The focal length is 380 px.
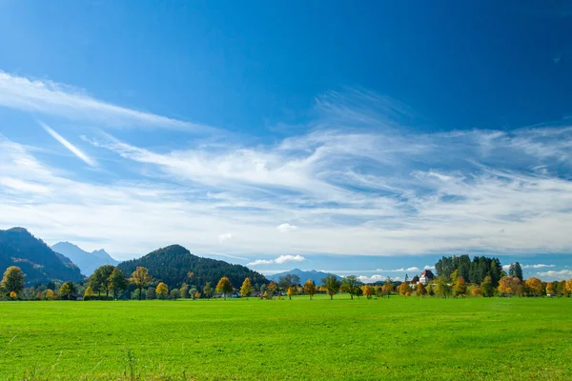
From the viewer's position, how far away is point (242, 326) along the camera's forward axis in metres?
42.8

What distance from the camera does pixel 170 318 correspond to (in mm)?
51312

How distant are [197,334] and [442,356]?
21500mm

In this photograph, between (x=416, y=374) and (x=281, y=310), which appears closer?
(x=416, y=374)

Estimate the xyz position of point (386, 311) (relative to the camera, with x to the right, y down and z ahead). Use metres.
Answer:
(17.79, 21.50, 66.62)

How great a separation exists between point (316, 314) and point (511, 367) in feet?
129

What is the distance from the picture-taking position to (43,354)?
80.5 feet

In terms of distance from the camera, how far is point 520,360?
2373 centimetres

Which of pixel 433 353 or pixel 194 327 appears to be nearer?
pixel 433 353

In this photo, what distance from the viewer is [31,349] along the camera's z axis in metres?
26.2

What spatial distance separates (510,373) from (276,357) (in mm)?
13430

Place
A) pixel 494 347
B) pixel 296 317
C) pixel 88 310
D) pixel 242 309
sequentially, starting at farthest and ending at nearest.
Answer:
1. pixel 242 309
2. pixel 88 310
3. pixel 296 317
4. pixel 494 347

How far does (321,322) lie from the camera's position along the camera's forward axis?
46531 millimetres

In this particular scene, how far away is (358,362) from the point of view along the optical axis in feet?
76.2

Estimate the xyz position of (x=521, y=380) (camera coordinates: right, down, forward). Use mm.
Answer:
(11920, 9608, 19031)

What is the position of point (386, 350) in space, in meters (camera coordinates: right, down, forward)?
(7.17, 11.45, 26.84)

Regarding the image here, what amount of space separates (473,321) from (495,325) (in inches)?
200

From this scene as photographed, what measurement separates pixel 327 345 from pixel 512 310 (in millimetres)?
57528

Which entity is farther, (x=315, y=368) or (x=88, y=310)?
(x=88, y=310)

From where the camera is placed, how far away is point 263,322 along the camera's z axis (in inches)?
1858

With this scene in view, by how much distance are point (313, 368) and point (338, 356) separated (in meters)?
3.65

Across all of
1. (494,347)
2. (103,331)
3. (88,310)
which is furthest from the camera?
(88,310)

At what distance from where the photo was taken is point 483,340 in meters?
31.5
